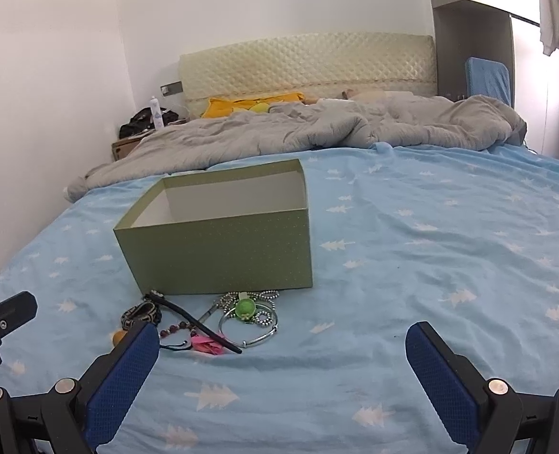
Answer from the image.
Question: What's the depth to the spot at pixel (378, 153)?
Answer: 0.750 m

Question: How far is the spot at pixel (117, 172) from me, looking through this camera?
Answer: 0.879 m

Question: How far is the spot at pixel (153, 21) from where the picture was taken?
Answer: 1.603 m

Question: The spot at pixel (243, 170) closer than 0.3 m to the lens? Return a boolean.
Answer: false

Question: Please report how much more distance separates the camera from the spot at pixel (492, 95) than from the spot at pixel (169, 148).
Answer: 0.217 m

